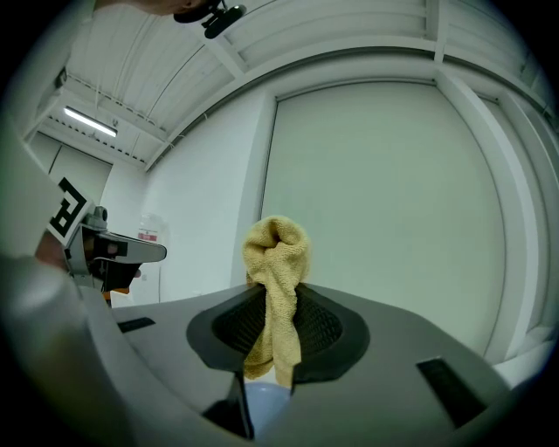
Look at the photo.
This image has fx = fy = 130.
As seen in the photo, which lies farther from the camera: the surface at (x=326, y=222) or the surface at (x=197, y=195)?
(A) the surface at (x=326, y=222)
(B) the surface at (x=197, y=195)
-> B
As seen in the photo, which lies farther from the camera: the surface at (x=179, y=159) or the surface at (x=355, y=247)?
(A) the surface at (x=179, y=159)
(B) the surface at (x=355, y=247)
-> A
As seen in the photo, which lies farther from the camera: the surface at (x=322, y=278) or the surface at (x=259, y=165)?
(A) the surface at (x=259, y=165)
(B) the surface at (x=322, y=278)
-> A
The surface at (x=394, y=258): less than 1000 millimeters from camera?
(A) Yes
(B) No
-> A
